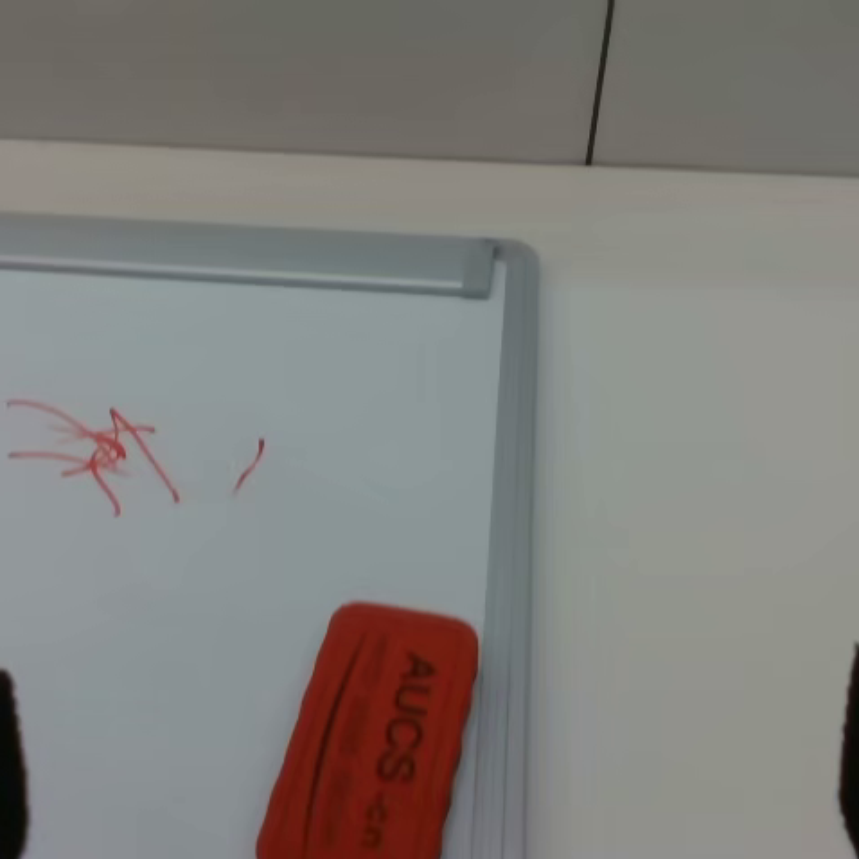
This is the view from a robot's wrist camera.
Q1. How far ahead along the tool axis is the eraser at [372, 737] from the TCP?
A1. about 0.211 m

